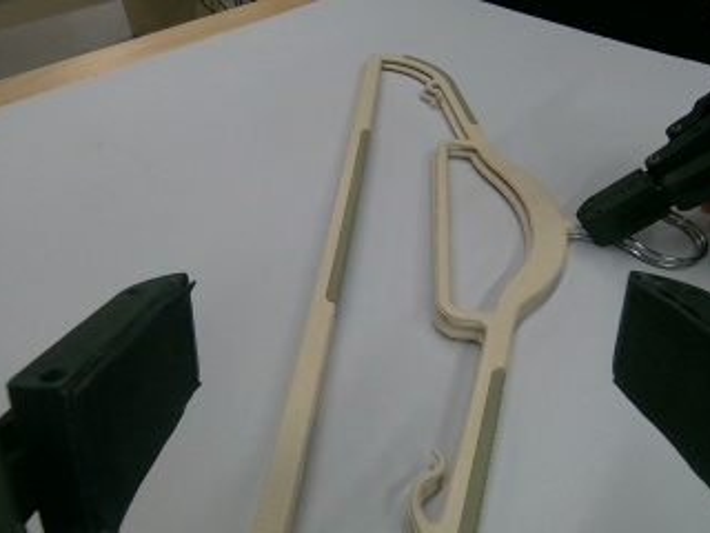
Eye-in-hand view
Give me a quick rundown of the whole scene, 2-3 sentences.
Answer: A beige plastic clothes hanger with grey-green strips lies on a white tabletop. Dark gripper jaws show at the left and right edges, and another dark gripper reaches in from the right at the hanger's metal hook. The table has a wood-coloured edge at the top left.
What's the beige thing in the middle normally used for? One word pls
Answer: Hanging
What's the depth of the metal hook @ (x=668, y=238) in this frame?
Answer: 270 mm.
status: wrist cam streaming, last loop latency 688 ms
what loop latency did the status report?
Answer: The last loop latency was 688 ms.
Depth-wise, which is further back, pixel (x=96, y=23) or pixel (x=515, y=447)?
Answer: Pixel (x=96, y=23).
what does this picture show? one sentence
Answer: A beige clothes hanger lies on a white table, with dark gripper parts around it.
